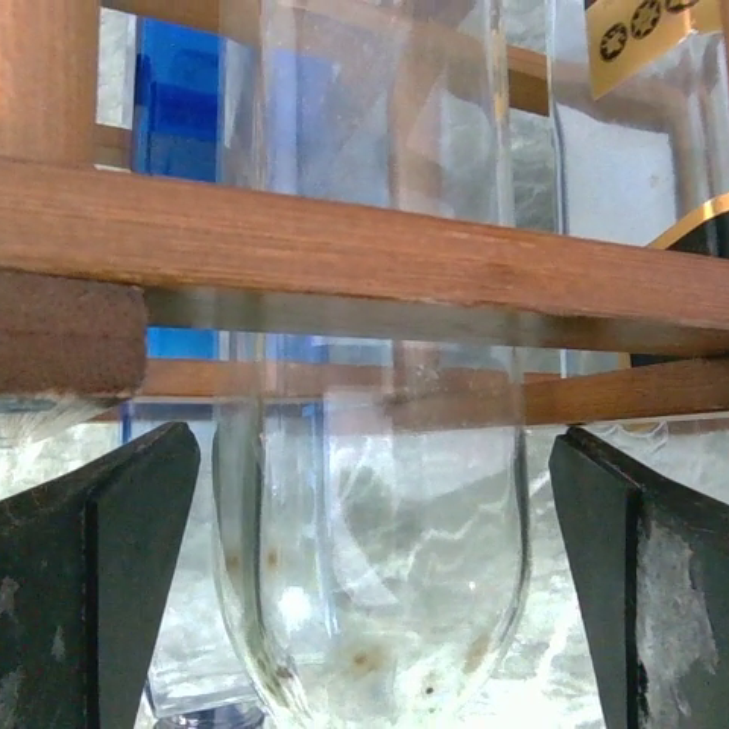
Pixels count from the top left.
After a left-right mirror of this image, would the bottle at <649, 175> sit in the left or right half?
a) right
b) left
b)
If this image were split down the middle into two tiles, which tile would lack the bottle at <649, 175>, right or left?
a) left
b) right
a)
